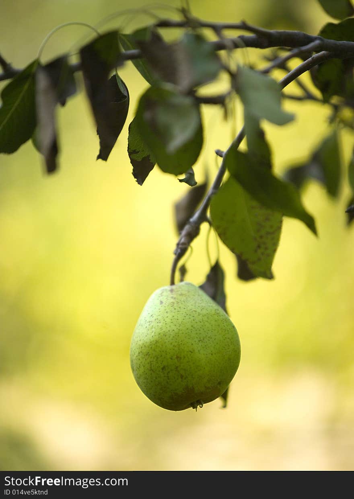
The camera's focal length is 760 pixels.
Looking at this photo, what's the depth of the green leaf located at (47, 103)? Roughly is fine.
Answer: Depth: 422 mm.
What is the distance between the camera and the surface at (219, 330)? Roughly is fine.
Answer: About 552 mm from the camera.
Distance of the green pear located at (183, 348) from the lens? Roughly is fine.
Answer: I'd estimate 533 mm.
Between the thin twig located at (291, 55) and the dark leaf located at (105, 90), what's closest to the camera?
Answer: The dark leaf is in front.
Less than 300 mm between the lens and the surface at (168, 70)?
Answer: no
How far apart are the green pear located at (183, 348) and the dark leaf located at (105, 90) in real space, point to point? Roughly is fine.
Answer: Looks like 194 mm.
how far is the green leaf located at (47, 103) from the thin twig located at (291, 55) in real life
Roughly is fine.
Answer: Best guess: 183 mm.
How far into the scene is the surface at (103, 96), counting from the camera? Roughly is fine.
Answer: Depth: 430 mm.
